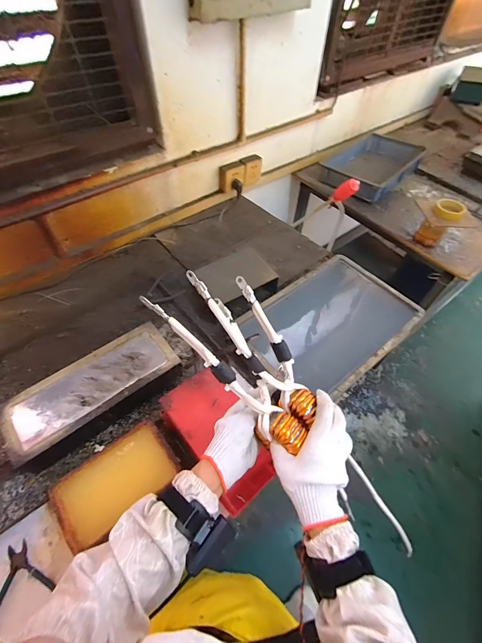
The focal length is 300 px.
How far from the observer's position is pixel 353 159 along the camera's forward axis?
4.896 feet

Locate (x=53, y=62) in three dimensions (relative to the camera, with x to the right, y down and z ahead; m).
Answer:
(-0.453, -0.626, 0.724)

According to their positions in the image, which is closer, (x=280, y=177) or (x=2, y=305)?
(x=2, y=305)

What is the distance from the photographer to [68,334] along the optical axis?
0.799 meters

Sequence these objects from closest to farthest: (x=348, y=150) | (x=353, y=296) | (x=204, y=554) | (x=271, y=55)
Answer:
(x=204, y=554) < (x=353, y=296) < (x=271, y=55) < (x=348, y=150)

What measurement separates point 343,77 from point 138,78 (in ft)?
2.886

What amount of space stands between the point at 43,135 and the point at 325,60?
39.46 inches

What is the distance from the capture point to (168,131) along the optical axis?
899 mm

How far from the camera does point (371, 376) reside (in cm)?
167.5

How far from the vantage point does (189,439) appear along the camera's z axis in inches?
21.20

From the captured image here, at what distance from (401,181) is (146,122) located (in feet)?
3.528

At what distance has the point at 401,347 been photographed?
5.771 ft

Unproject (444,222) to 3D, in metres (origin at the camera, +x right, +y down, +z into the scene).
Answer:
(0.677, -0.331, 0.998)

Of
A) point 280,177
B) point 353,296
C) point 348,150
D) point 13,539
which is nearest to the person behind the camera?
point 13,539

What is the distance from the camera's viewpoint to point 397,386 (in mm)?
1661

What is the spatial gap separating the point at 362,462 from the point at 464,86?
82.12 inches

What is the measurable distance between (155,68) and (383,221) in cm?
93.1

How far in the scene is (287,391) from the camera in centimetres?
43.8

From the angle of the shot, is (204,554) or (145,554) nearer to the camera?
(145,554)

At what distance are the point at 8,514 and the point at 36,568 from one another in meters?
0.109

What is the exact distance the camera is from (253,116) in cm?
104.2

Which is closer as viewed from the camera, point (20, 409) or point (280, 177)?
point (20, 409)

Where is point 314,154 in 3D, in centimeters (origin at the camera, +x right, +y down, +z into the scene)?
(33.3, -76.1, 136.3)
